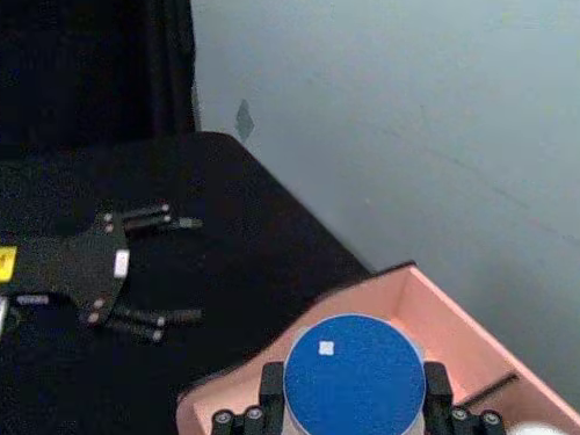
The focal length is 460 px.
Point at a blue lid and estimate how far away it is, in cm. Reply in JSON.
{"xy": [354, 379], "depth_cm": 14.9}
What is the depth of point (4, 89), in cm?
71.2
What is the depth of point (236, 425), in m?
0.13
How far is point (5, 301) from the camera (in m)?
0.30
